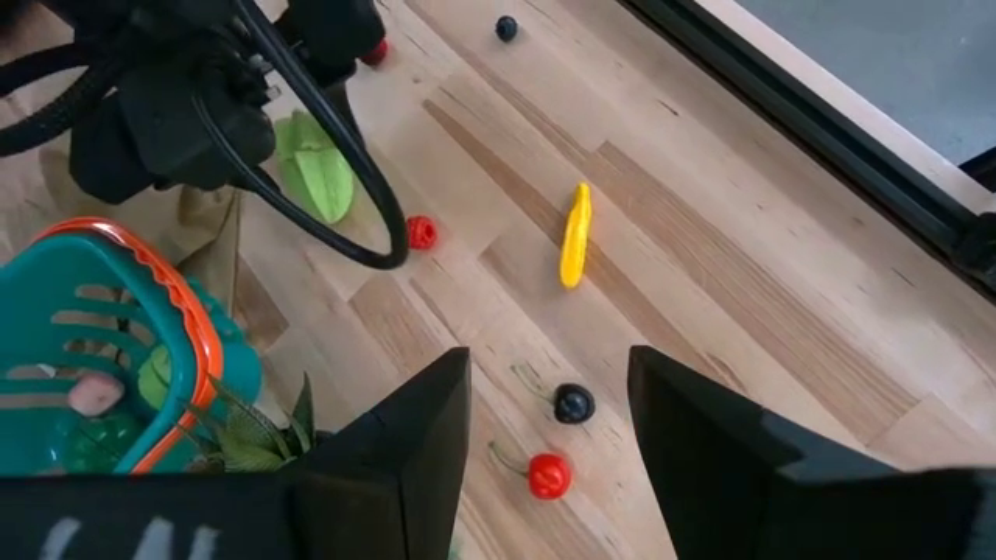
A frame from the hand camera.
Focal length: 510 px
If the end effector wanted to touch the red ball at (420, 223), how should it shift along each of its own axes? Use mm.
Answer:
left by 67, down by 25, forward by 226
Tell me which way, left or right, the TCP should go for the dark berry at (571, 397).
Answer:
right
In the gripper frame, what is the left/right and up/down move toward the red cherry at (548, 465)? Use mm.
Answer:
right by 13, down by 150
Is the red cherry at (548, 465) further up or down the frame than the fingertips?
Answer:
down
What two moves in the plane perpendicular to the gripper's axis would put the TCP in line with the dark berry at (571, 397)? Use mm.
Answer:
right by 26, down by 109
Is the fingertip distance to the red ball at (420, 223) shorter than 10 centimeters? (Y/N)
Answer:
N
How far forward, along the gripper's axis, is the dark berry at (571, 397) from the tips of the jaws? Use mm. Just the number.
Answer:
152
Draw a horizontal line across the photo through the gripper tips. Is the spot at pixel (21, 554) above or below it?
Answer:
below
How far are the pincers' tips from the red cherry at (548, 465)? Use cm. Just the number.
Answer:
20.7
